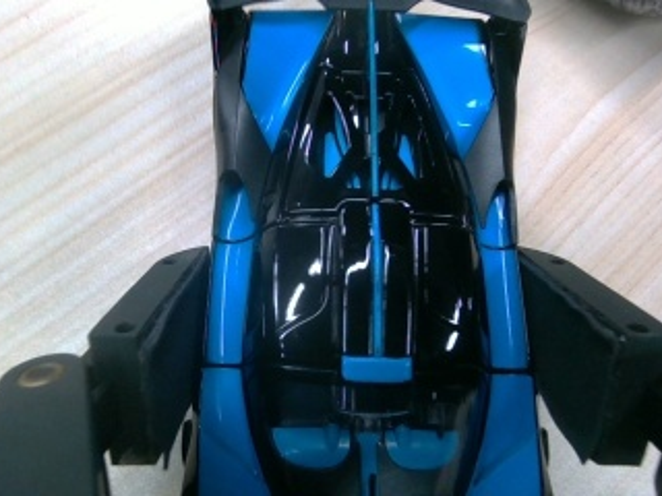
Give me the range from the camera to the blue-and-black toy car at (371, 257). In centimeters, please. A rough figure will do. 8 cm
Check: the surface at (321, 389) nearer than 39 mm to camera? no
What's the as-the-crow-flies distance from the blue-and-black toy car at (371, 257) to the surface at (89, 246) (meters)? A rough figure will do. 0.08 m
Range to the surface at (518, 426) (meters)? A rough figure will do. 0.07 m
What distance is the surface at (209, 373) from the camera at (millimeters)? 75 mm
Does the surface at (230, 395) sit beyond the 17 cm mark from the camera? no
